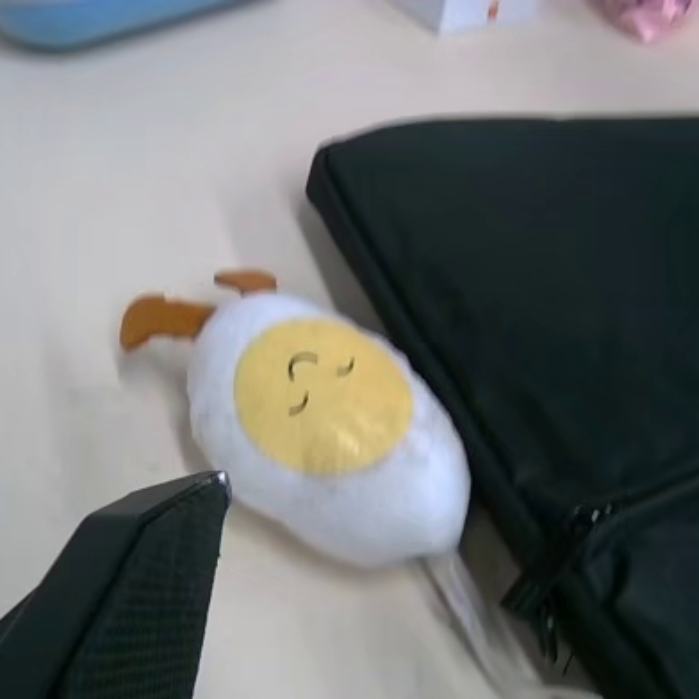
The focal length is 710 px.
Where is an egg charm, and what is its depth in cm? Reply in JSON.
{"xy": [328, 435], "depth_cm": 17.7}
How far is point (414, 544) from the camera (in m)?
0.189
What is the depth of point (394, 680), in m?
0.181
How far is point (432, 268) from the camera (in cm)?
24.8
